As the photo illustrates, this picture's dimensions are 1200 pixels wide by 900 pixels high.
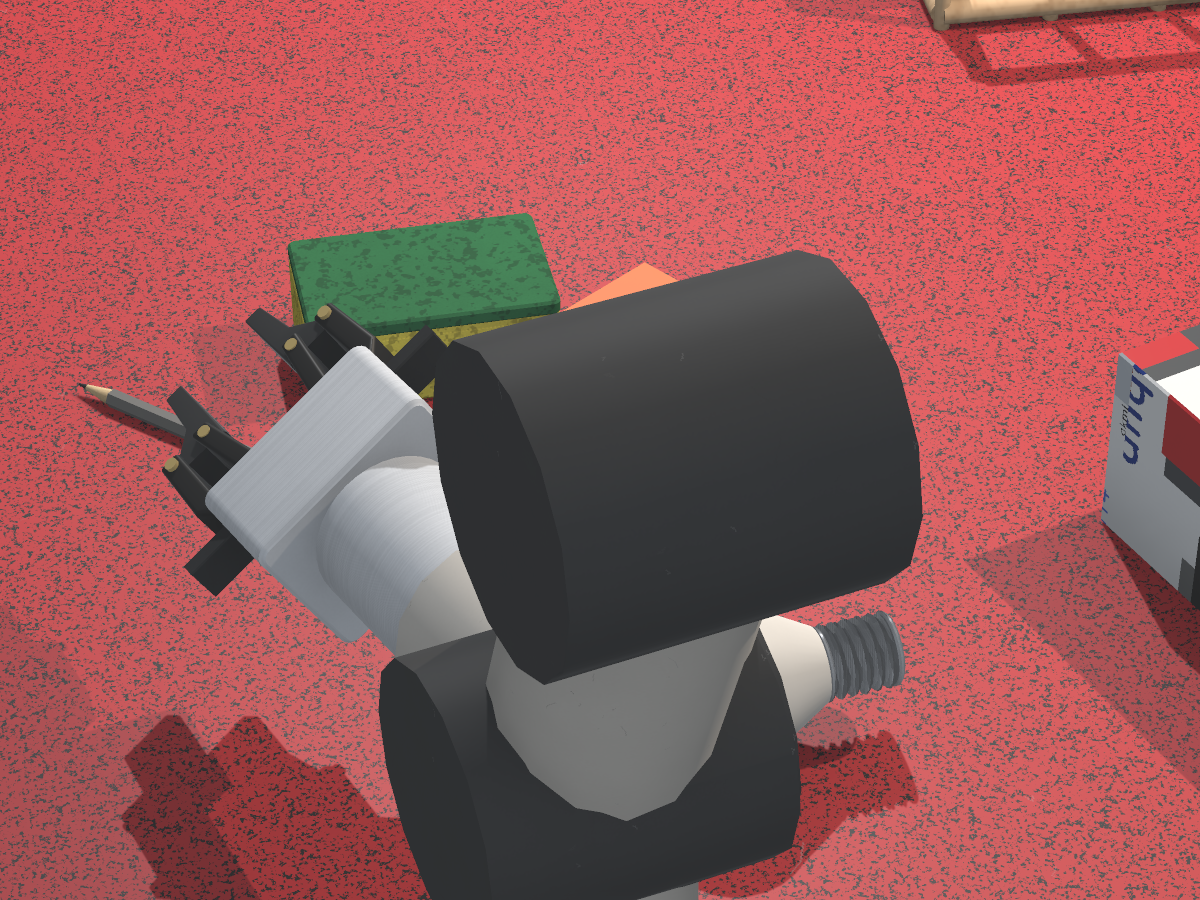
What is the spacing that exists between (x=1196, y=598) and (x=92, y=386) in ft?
1.351

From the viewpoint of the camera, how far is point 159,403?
1.275 meters

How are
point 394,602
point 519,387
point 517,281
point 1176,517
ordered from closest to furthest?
point 519,387
point 394,602
point 1176,517
point 517,281

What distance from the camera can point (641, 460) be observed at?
0.722 m

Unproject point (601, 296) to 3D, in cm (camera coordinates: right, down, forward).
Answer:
(0.1, -5.6, 125.2)

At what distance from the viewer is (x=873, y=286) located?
133.2cm

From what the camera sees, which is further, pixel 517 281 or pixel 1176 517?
pixel 517 281

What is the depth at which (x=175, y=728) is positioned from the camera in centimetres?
113.4

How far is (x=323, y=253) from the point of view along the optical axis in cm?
128.5

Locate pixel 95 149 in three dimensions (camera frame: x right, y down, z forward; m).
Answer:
(-0.207, -0.124, 1.413)

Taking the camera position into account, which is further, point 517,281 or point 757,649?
point 517,281

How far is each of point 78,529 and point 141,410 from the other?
0.064 m

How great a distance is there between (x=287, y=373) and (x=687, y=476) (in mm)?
581

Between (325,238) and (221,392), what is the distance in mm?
71

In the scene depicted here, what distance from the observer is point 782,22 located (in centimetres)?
148.9

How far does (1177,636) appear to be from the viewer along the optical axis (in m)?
1.167

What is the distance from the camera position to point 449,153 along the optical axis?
1.409 metres

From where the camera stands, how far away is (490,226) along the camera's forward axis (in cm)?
129.9

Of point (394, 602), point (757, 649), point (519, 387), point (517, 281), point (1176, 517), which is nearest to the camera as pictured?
point (519, 387)

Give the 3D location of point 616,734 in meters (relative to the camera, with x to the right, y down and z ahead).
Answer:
(0.004, 0.067, 0.810)

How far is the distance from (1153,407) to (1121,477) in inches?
1.60

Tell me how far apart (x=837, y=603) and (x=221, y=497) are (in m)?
0.233
